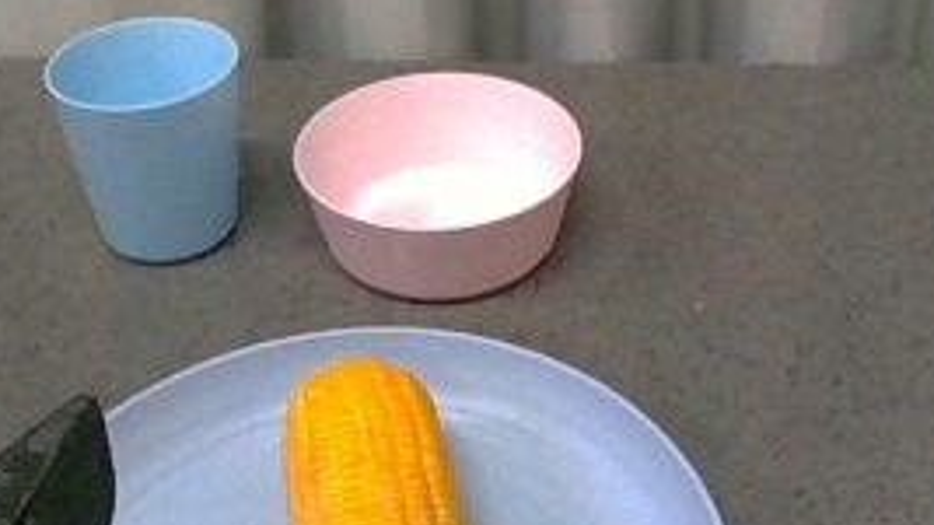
<question>Next: overall length of the blue cup near (145, 190). Answer in centimeters. A rough figure will do. Don't use digits.</question>
<answer>ten centimetres</answer>
<question>Does the blue cup near (145, 190) measure less than 14 centimetres from side to side?</question>
<answer>yes</answer>
<question>Say the depth of the blue cup near (145, 190). Answer in centimeters. A rough figure will do. Don't use digits.</question>
<answer>fifty-six centimetres</answer>
